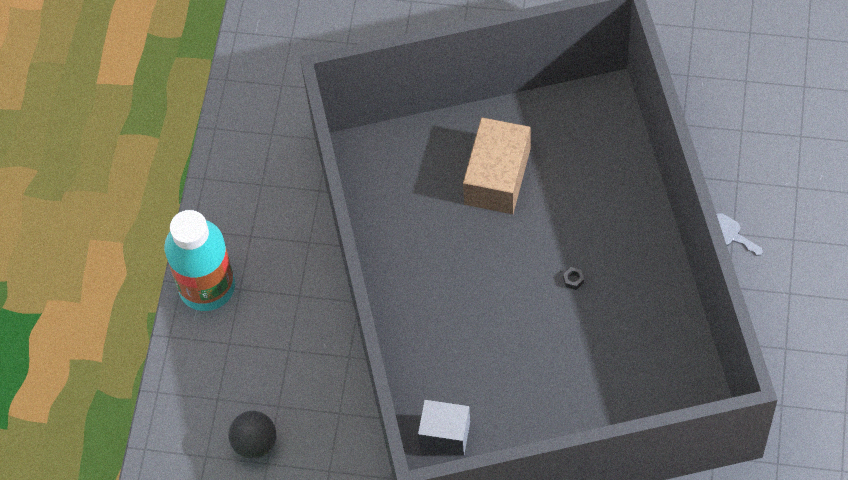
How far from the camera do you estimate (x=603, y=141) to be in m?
1.867

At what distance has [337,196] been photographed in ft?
5.644

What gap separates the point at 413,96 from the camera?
1.863m

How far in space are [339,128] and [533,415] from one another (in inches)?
12.86

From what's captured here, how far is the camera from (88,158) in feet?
9.366

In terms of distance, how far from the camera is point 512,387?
1.761m

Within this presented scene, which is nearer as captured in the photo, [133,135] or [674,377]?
[674,377]

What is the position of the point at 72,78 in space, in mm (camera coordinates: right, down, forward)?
(-489, -225, 2916)

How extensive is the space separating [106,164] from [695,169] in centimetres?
130.9

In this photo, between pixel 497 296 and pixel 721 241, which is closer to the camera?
pixel 721 241

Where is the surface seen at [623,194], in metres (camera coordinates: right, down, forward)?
(0.175, -0.040, 1.842)

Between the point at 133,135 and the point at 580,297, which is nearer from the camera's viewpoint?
the point at 580,297

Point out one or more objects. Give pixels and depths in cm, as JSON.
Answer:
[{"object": "ball", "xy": [252, 434], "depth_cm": 171.4}, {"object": "box", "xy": [496, 165], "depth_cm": 181.5}]

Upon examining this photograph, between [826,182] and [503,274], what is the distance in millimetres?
298

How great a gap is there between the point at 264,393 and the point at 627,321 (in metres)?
0.314

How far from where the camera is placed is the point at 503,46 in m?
1.823

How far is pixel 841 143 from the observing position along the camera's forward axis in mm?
1858

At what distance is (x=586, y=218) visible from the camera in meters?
1.832
